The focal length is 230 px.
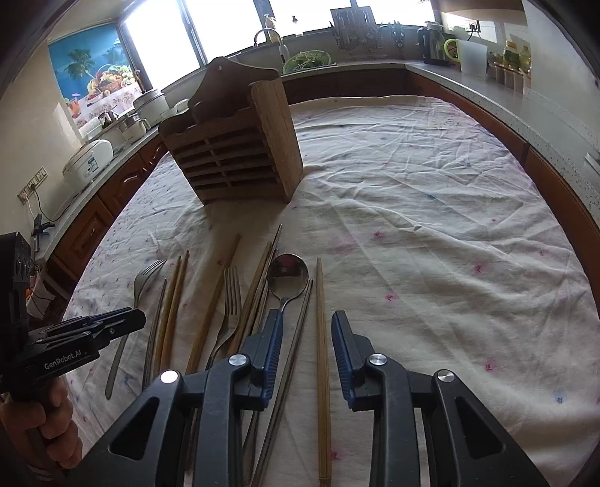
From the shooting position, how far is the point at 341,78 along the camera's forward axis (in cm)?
88.7

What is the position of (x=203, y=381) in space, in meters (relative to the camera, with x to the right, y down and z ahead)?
(-0.038, 0.046, 0.071)

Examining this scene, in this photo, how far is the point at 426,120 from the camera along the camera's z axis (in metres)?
0.33

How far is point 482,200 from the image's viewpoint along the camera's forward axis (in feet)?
0.61

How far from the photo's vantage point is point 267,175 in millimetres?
234

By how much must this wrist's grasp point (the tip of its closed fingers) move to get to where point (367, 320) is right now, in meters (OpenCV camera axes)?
(0.042, 0.007, 0.023)

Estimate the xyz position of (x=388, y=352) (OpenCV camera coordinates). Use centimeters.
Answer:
(5.4, 6.2, 13.4)

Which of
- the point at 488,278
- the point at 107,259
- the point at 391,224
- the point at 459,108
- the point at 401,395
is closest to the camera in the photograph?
the point at 401,395

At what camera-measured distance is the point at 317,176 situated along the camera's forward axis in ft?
0.91

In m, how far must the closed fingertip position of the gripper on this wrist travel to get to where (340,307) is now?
0.04

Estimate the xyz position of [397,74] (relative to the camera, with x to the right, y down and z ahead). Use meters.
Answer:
(0.455, -0.901, 0.802)

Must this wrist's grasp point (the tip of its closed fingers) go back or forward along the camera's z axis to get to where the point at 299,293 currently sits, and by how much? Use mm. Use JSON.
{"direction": "forward", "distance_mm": 49}

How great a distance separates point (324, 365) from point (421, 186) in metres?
0.20

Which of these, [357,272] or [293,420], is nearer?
[293,420]

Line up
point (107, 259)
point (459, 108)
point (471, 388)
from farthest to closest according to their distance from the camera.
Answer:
point (459, 108) > point (107, 259) > point (471, 388)

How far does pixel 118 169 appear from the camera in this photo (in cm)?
82.9

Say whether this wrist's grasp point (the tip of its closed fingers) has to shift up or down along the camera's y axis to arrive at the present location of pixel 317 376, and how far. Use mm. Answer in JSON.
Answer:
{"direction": "down", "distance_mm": 41}

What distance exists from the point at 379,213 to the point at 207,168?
20.4 cm

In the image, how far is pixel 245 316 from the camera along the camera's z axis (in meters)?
0.17

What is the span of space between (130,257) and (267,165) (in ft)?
0.83

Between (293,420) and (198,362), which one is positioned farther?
(198,362)

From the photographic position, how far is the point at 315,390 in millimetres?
130

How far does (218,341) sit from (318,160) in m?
0.26

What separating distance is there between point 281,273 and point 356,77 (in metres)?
1.17

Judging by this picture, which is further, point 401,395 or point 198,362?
point 198,362

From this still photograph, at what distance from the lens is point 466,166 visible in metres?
0.23

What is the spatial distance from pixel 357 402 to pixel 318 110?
0.52 metres
